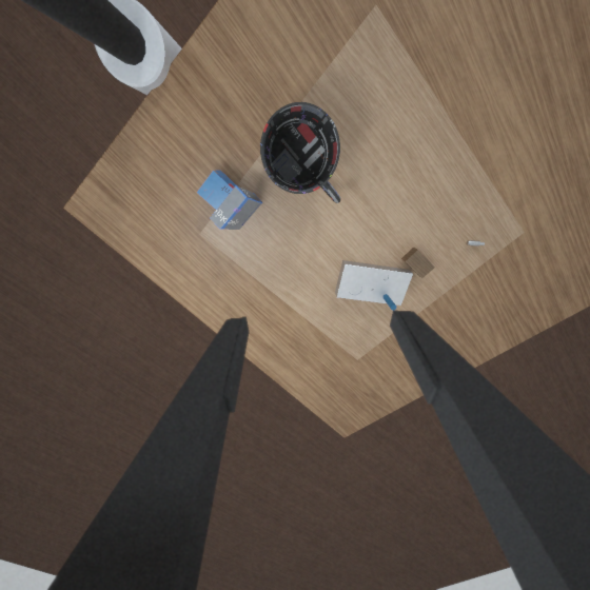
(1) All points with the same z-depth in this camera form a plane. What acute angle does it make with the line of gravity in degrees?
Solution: roughly 64 degrees
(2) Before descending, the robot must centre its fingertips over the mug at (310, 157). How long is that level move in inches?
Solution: roughly 3 in
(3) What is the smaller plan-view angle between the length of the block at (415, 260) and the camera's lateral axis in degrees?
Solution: roughly 41 degrees
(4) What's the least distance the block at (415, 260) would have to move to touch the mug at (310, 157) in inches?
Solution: roughly 7 in
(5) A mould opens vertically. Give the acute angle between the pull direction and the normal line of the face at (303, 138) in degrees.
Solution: roughly 0 degrees
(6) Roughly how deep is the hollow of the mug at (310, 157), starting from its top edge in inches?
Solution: roughly 4 in
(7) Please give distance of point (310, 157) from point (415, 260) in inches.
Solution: roughly 10 in
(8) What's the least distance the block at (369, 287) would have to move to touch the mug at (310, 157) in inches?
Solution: roughly 5 in
